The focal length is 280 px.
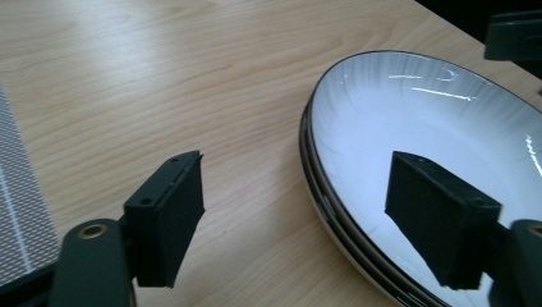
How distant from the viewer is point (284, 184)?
0.173 meters

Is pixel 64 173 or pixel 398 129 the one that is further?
pixel 398 129

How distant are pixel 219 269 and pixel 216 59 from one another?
16.7 cm

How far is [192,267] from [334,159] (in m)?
0.097

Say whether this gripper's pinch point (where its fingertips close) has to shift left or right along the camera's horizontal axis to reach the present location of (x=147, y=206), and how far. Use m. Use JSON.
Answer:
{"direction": "left", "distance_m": 0.039}

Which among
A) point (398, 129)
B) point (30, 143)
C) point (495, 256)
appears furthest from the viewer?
point (398, 129)

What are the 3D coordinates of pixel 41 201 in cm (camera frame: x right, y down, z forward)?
(-11.5, 2.4, 13.8)

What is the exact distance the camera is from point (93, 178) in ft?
0.494

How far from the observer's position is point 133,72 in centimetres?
20.4

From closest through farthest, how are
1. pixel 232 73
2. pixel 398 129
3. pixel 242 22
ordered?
1. pixel 398 129
2. pixel 232 73
3. pixel 242 22

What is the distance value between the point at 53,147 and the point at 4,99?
5.0 cm

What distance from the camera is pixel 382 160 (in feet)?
0.602

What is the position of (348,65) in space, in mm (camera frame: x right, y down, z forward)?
(51, -58, 184)

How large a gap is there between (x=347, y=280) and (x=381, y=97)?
0.128 meters

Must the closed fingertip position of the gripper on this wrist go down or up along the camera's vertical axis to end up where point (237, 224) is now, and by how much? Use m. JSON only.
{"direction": "down", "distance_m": 0.031}

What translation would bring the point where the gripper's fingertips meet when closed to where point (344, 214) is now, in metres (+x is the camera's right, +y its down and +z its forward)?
(0.021, 0.018, 0.001)

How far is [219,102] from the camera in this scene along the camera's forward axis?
0.203 metres

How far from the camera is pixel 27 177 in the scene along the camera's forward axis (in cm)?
14.3

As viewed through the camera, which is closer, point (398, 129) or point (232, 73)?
point (398, 129)

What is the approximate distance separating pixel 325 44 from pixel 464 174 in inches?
6.86

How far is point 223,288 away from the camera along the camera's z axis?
0.132 meters

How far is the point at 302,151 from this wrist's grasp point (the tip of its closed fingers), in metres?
0.034

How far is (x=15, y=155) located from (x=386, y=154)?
0.719ft

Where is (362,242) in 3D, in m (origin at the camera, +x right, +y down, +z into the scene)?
(0.037, 0.036, 0.111)

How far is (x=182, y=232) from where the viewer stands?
82 mm

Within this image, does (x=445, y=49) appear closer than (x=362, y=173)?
No

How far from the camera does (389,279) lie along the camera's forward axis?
11.0 cm
